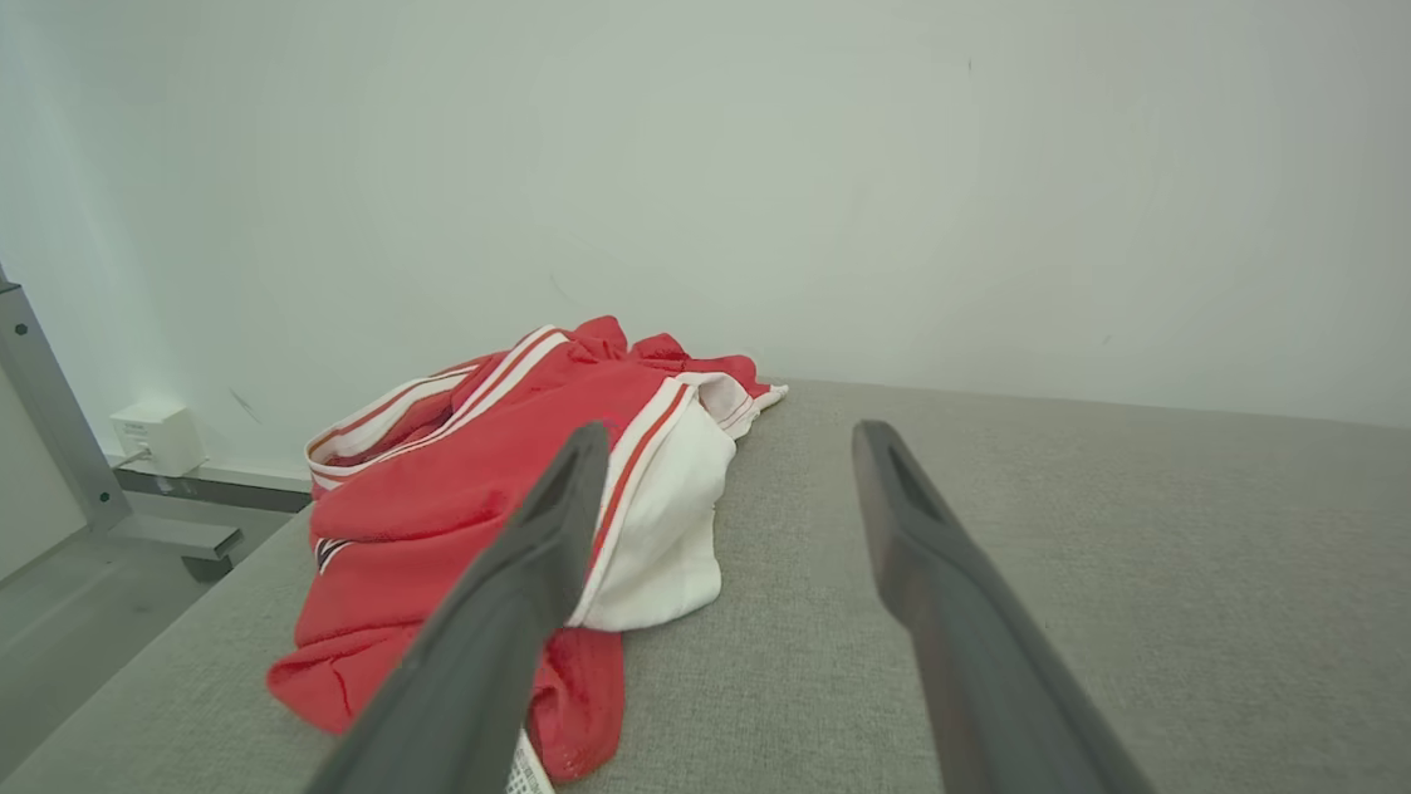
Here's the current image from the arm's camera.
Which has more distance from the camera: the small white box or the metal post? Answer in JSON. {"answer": "small white box"}
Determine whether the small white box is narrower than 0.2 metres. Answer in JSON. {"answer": true}
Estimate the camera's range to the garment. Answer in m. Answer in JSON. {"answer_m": 0.232}
